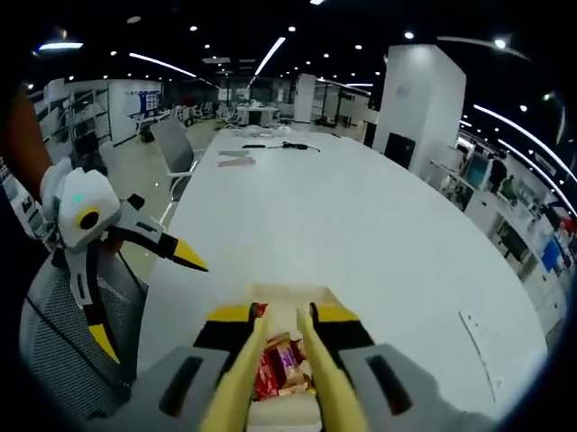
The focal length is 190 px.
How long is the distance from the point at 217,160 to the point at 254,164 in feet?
0.547

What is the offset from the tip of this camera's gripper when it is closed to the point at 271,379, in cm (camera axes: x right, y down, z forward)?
(-2.6, 12.6, 3.4)

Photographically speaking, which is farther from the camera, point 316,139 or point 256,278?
point 316,139

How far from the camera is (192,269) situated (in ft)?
0.981

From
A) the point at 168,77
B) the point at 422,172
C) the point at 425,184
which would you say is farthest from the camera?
the point at 168,77

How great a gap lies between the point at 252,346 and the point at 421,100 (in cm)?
308.5

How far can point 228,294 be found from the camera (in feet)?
0.892

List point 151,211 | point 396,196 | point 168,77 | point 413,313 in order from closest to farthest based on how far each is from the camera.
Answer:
1. point 413,313
2. point 396,196
3. point 151,211
4. point 168,77

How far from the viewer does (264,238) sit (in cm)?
38.8

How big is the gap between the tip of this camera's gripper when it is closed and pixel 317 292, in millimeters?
150

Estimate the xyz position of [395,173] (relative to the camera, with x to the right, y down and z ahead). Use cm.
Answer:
(61.5, -26.7, 90.6)

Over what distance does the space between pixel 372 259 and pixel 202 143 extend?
4148 mm

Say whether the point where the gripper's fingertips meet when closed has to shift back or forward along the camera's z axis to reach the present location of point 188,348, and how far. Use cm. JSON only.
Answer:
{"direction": "back", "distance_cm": 7.2}

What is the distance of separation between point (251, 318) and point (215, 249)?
284 millimetres

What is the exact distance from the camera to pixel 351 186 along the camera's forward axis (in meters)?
0.653

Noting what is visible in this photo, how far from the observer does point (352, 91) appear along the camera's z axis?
193.89 inches

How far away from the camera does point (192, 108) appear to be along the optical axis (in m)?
4.994

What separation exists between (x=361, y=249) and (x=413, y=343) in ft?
0.755

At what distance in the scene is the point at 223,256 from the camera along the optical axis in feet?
1.101

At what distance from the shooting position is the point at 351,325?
0.254ft

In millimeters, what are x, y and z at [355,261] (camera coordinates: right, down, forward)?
(142, 81, 357)

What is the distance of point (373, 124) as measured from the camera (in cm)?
295.2

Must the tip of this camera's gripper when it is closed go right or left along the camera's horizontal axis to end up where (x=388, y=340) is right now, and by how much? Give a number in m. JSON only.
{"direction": "right", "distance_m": 0.149}

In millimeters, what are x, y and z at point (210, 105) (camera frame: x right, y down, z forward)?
(-2617, -4081, 5434)

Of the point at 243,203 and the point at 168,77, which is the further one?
the point at 168,77

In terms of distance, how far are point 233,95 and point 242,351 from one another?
6.996m

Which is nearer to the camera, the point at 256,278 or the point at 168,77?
the point at 256,278
